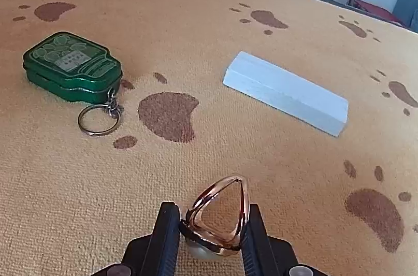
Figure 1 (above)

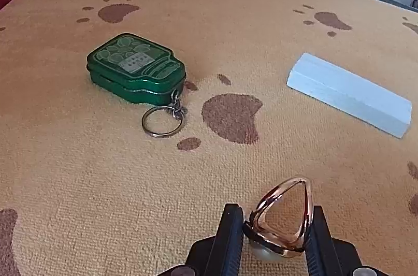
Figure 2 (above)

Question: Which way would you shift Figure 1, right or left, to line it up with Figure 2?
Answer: right

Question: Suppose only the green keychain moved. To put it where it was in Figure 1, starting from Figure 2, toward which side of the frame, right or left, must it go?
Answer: left

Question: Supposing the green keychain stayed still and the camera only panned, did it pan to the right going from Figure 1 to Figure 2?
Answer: no

